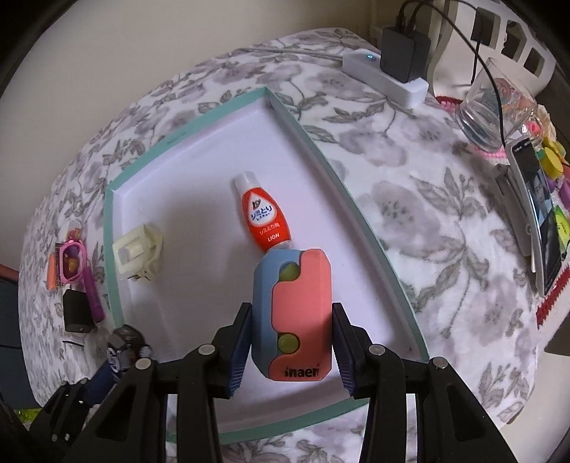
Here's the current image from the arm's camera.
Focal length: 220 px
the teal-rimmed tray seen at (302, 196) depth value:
18 centimeters
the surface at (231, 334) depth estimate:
9 centimeters
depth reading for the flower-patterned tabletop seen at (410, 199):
16 centimeters
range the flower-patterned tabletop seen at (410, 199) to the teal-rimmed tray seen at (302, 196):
9 centimeters
